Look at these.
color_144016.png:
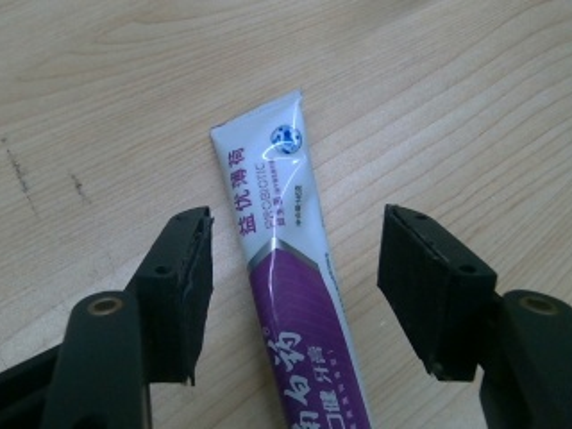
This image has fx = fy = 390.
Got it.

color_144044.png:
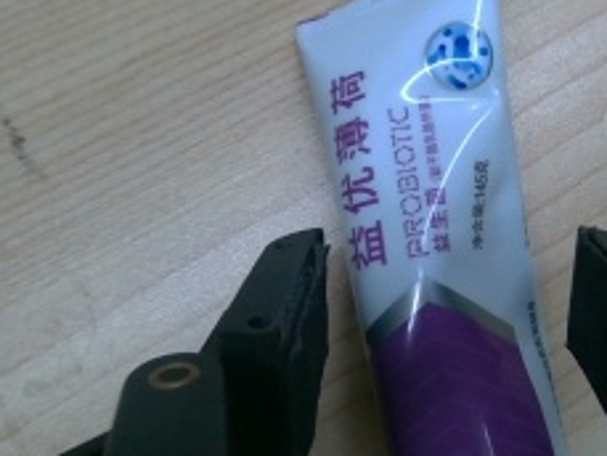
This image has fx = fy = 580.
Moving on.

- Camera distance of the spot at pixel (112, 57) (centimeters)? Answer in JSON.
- {"result_cm": 13.5}
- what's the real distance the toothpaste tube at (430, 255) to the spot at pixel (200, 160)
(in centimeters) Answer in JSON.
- {"result_cm": 5.7}
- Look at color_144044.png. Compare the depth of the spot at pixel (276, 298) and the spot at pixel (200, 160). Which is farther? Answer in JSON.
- {"result": "spot at pixel (200, 160)"}
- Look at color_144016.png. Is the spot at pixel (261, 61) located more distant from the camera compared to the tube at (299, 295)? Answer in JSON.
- {"result": true}
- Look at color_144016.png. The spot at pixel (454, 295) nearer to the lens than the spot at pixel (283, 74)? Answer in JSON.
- {"result": true}
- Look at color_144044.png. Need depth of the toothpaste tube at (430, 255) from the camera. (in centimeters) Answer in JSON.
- {"result_cm": 9.9}
